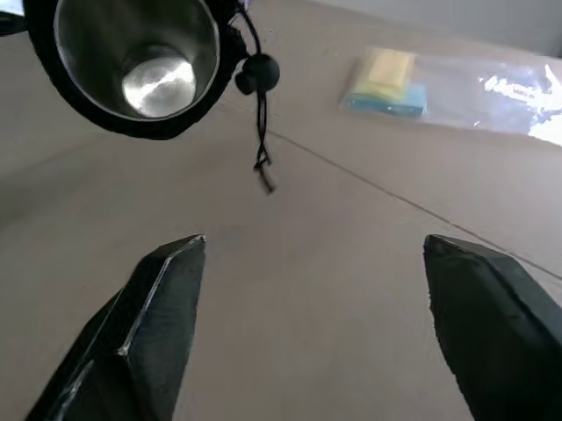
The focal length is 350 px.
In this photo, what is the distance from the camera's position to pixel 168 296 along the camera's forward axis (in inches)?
2.79

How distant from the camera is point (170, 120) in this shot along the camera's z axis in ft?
0.469

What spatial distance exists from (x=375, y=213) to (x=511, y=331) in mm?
211

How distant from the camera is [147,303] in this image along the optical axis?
0.210ft

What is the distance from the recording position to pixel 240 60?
0.148m

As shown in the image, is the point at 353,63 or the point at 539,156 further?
the point at 353,63

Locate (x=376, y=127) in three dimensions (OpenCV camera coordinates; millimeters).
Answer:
(104, -87, 359)

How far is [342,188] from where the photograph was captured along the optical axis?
291mm

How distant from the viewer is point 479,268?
7.3cm

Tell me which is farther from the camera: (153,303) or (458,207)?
(458,207)

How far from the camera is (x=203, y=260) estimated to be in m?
0.101

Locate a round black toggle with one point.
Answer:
[257, 72]

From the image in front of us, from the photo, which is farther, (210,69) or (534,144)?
(534,144)

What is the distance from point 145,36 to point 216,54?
33 millimetres

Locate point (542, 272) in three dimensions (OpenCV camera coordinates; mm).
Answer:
(176, 41, 226)

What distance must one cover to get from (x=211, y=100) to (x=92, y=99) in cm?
4.5

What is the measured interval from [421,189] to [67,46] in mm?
259

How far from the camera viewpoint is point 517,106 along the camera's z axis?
14.92 inches
